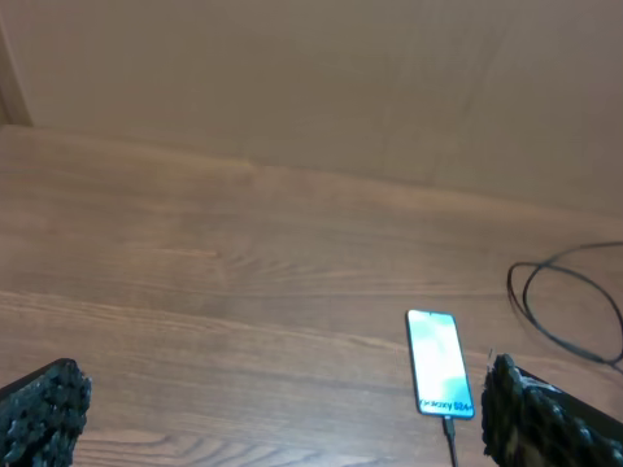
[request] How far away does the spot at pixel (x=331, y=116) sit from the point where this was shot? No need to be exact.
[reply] 0.79 metres.
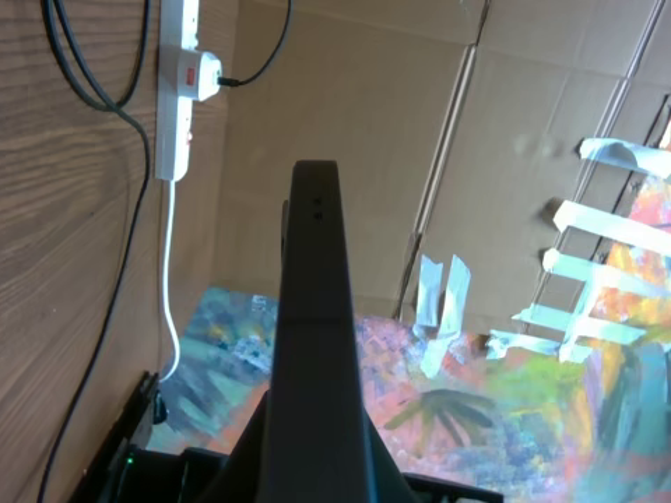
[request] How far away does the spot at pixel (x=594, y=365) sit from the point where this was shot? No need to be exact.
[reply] 1.16 metres.
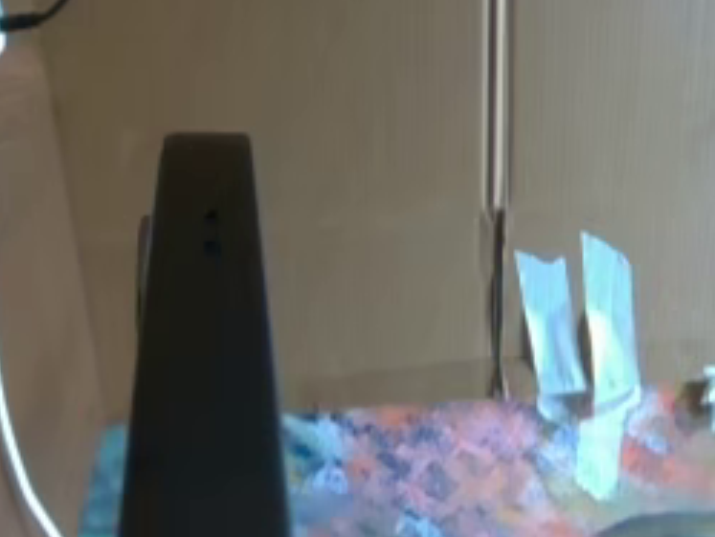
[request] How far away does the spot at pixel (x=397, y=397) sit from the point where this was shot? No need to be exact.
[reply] 1.08 metres.
